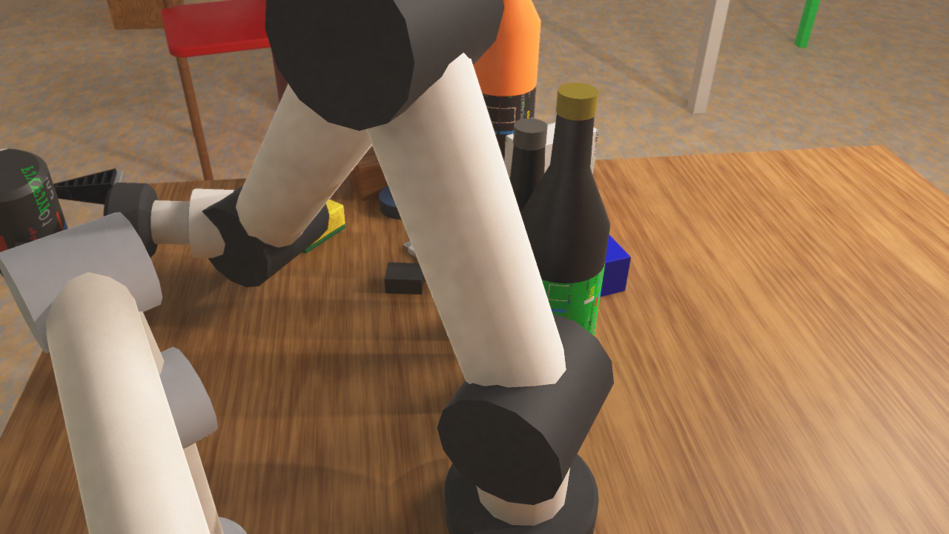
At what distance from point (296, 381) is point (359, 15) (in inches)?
17.53

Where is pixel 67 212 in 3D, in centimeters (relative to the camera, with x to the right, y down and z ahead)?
(-124.0, -16.6, 225.9)

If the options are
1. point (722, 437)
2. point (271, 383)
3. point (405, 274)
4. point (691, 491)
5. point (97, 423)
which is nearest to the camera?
point (97, 423)

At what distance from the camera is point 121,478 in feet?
1.033

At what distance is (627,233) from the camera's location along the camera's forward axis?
941 millimetres

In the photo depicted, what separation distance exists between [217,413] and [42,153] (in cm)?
231.8

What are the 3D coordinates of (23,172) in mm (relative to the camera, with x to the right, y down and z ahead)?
(-421, -88, 692)

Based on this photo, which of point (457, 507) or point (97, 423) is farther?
point (457, 507)

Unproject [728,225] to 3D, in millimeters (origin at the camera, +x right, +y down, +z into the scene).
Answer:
(329, -54, 961)

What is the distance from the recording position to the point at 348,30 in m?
0.369

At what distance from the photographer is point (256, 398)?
2.303 feet

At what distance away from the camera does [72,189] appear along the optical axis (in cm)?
76.3

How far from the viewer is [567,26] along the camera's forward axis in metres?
3.731

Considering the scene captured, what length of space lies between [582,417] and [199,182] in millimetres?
730

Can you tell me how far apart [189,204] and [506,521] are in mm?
450

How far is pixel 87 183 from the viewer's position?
0.772 m

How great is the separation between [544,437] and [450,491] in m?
0.150

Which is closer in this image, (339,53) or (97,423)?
(97,423)

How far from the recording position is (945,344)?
2.560ft

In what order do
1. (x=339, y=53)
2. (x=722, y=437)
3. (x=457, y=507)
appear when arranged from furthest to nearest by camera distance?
(x=722, y=437) → (x=457, y=507) → (x=339, y=53)

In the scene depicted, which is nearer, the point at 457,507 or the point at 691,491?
the point at 457,507

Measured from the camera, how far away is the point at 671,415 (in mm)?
693

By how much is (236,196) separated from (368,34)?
1.379 ft
